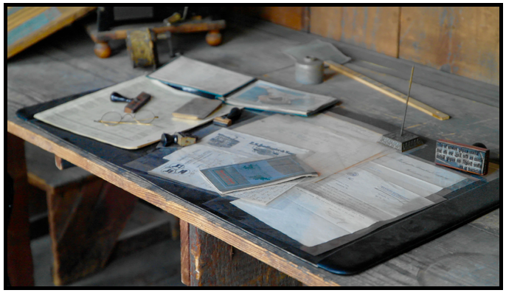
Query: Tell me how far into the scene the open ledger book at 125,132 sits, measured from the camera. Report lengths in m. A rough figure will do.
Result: 1.5 m.
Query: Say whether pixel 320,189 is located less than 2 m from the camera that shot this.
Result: Yes.
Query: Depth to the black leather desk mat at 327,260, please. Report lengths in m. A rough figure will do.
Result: 1.1 m.
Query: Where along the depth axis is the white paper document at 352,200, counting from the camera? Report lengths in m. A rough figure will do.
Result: 1.2 m.
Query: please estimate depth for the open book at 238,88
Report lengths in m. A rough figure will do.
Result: 1.6 m.
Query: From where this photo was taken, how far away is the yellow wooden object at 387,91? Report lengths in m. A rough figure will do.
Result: 1.7 m.
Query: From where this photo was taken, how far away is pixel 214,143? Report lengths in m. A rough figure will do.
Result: 1.4 m.
